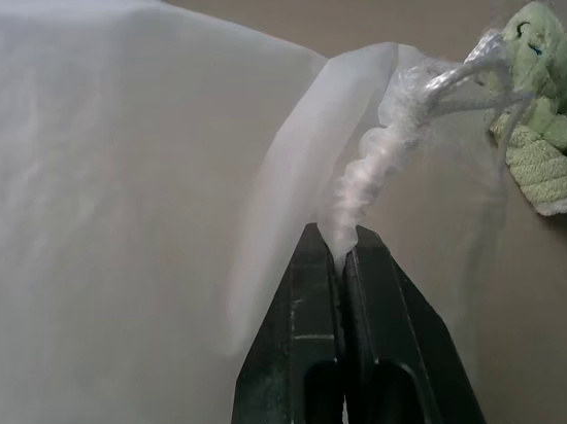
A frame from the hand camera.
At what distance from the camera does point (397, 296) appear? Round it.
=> 3 in.
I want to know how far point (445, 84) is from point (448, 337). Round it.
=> 2 in.
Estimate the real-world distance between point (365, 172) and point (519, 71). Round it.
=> 9 in.
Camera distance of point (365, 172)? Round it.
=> 3 in.
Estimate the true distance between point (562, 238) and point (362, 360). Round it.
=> 10 in.
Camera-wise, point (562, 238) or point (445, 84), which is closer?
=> Point (445, 84).
